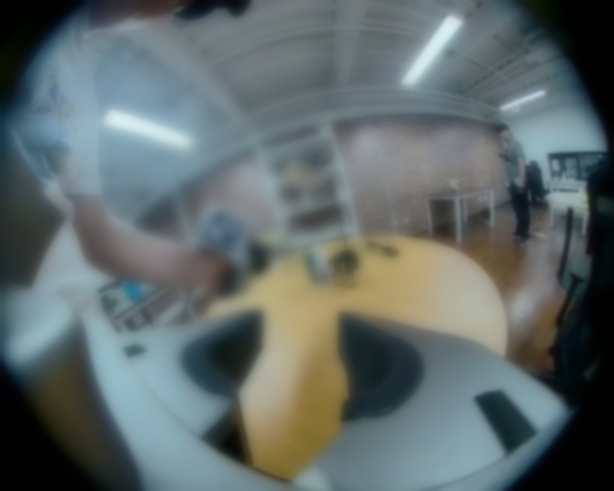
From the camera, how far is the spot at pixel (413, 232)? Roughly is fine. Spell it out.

Eight feet.

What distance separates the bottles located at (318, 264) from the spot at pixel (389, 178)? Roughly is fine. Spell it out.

Eight feet.

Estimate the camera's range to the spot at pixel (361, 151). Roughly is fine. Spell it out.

Seven feet.

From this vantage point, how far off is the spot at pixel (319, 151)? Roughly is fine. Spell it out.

Seven feet.

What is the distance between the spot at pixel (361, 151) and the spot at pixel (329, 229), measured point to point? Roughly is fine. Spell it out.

Five feet.

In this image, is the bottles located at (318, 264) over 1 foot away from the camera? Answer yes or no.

Yes.

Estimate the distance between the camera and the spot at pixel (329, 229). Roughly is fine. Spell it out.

Seven feet.

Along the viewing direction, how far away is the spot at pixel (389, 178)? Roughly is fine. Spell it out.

Seven feet.

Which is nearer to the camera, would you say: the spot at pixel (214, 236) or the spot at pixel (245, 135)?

The spot at pixel (214, 236).

